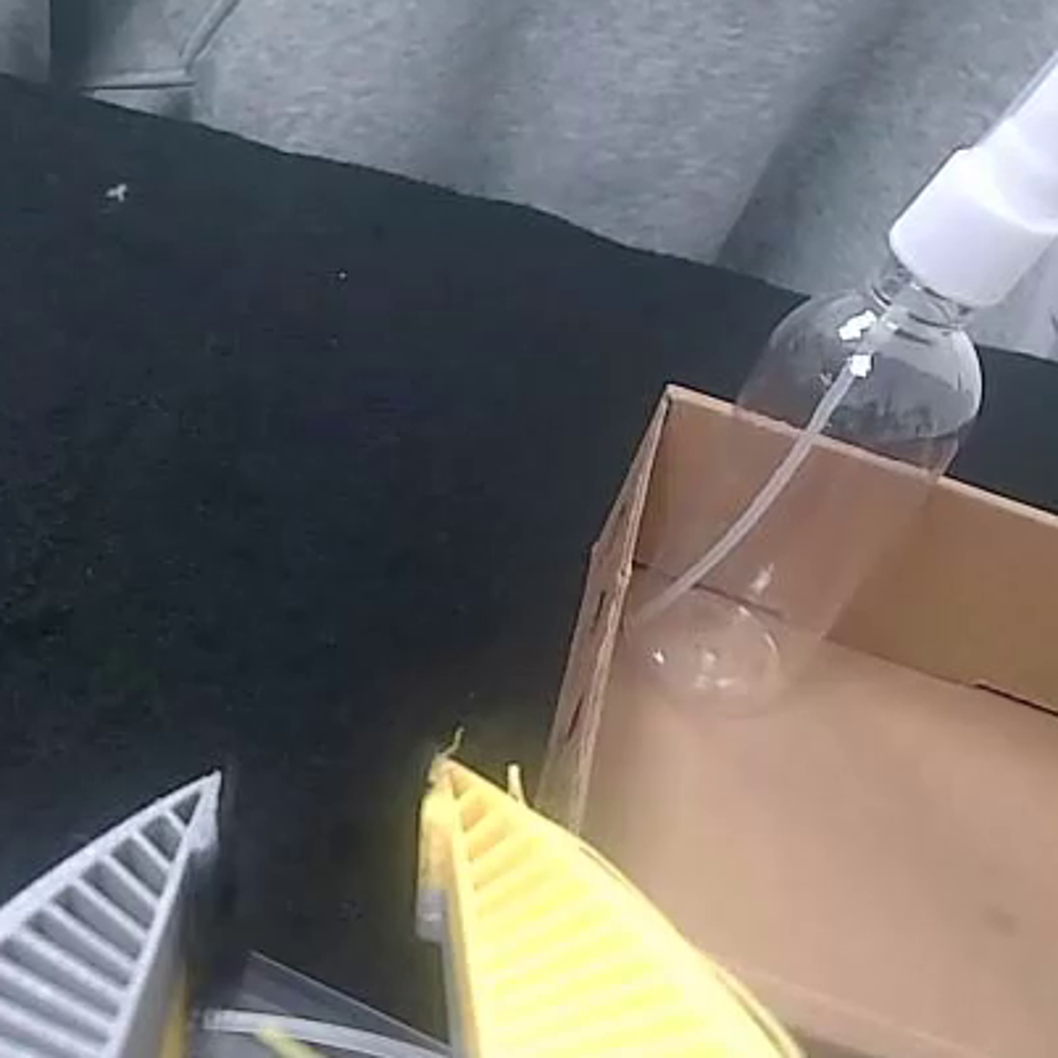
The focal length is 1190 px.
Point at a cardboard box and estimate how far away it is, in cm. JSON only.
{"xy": [954, 856], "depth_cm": 26.9}
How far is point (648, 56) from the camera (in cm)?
55.1
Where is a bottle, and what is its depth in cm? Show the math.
Position in the image: (859, 396)
Edges: (798, 311), (975, 415)
Span in pixels = sqrt((975 - 798)^2 + (415 - 311)^2) = 205 px
Actual span ≈ 4.0 cm
Distance from the camera = focal length * actual span / span in pixels = 1190 * 4.0 / 205 = 23.2 cm
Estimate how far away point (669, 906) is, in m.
0.246
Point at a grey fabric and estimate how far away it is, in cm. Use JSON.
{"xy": [743, 119], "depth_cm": 56.0}
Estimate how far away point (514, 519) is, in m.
0.336
